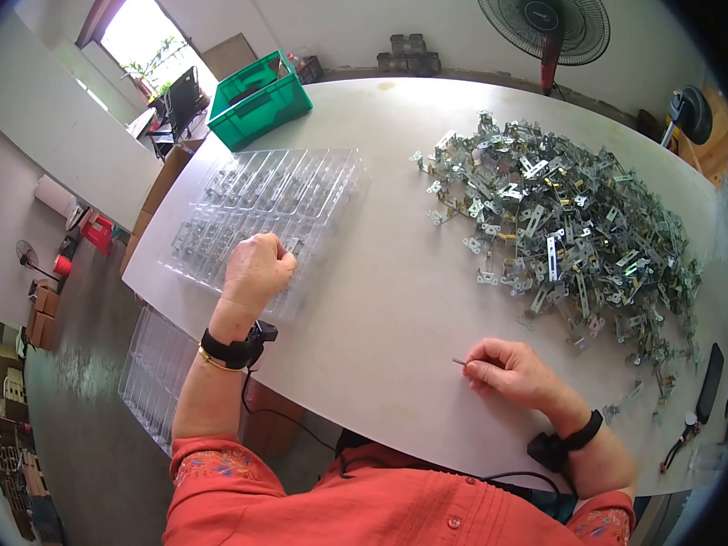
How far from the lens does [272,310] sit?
0.39m

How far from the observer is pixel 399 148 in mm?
590

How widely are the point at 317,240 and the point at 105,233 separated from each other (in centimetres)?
379.1

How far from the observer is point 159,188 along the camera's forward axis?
57.74 inches

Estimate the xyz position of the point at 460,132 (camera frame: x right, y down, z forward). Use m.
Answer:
(0.221, -0.314, 0.547)

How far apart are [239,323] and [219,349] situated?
45 mm

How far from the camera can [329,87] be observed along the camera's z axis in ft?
2.61

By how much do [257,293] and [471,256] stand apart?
0.33 metres

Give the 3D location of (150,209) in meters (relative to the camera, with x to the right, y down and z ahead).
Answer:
(-1.421, -0.448, 1.449)

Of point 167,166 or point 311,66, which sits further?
point 311,66

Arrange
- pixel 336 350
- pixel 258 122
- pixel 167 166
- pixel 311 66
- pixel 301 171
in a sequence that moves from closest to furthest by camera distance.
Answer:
pixel 336 350
pixel 301 171
pixel 258 122
pixel 167 166
pixel 311 66

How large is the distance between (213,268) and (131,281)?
490 millimetres

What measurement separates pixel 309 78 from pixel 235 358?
2.90 meters

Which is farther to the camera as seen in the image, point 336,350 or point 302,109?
point 302,109

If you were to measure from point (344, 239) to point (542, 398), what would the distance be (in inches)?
16.33

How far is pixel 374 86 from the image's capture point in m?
0.73

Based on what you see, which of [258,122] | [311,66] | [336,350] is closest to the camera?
[336,350]

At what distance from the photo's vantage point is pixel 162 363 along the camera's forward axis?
60.2 centimetres

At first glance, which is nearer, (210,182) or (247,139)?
(210,182)

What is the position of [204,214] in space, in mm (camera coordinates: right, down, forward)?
(-380, -145, 587)

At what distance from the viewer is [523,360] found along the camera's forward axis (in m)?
0.29

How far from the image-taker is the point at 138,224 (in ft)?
4.71

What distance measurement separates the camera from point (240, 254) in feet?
1.06
